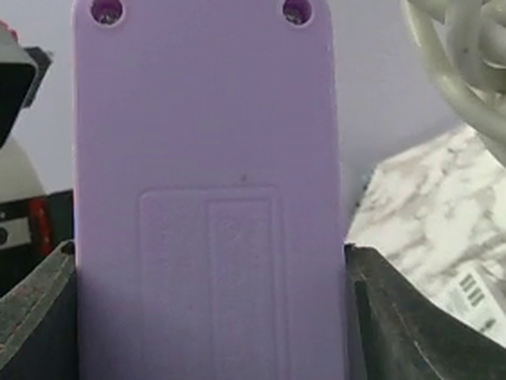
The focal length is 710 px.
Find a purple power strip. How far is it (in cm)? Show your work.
Position in the image: (209, 222)
Edge pixels: (79, 292), (342, 284)
Apparent size = sqrt((342 - 79)**2 + (292 - 284)**2) = 263 px
Physical size ~ 4.8 cm
Depth = focal length * physical size / apparent size = 710 * 4.8 / 263 = 13.0 cm
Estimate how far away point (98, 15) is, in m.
0.129
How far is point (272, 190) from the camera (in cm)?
13.0
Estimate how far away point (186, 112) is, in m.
0.129
